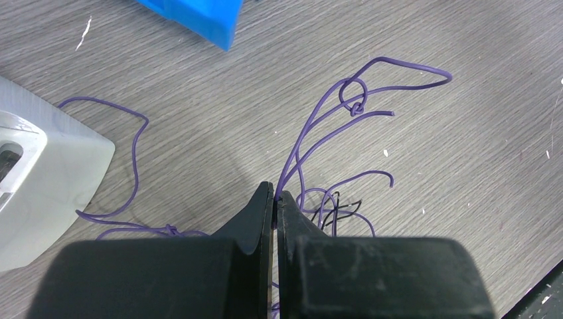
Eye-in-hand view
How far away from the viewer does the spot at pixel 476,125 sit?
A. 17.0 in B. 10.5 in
B.
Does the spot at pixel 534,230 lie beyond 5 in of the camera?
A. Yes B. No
A.
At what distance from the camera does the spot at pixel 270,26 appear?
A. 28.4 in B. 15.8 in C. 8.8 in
C.
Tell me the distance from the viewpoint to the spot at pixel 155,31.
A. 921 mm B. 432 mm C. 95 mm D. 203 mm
D.
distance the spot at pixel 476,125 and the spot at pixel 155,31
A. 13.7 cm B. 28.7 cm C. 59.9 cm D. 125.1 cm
B.
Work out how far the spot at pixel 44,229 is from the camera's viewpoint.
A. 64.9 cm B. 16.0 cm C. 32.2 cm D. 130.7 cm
B.
